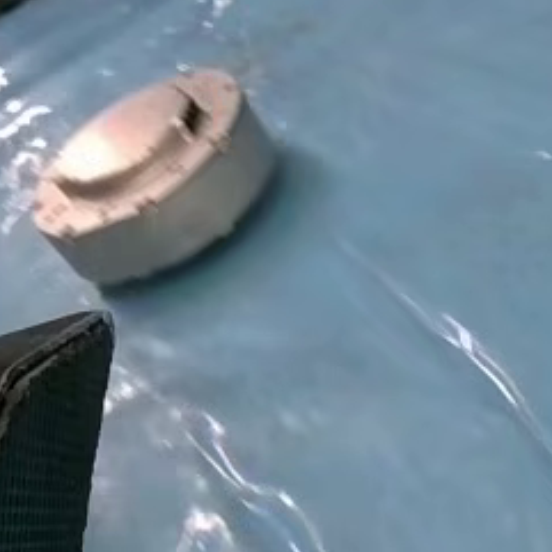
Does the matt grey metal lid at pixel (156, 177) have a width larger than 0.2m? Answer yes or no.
No
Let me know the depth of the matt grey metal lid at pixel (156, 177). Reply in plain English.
The matt grey metal lid at pixel (156, 177) is at a depth of 32cm.
